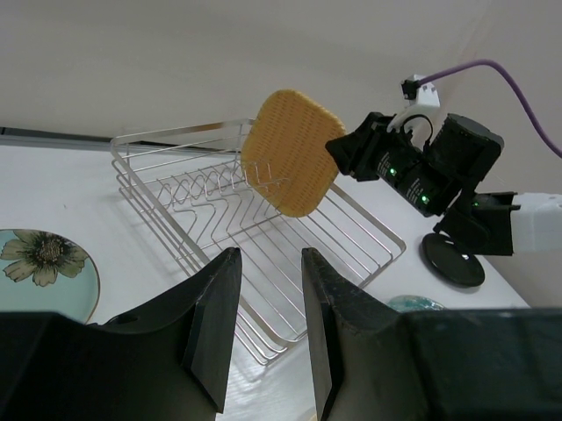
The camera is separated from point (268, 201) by 66 cm.
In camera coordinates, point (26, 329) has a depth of 3 cm.
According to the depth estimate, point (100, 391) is 4 cm from the camera.
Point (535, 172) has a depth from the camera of 78 cm.
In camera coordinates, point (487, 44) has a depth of 85 cm.
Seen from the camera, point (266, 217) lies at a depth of 67 cm.
